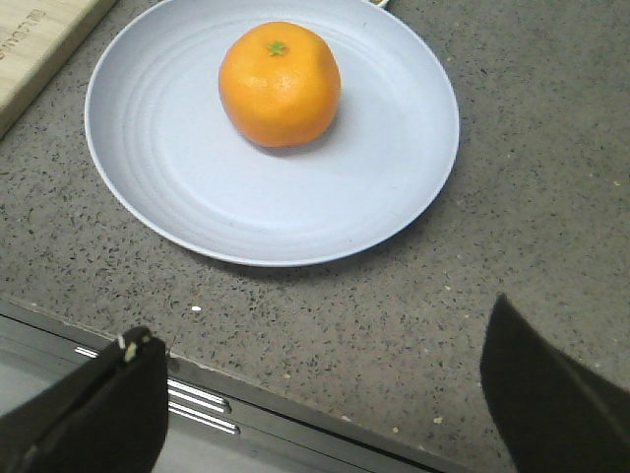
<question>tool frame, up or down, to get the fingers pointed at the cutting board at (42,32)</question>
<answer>up</answer>
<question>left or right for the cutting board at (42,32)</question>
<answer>left</answer>
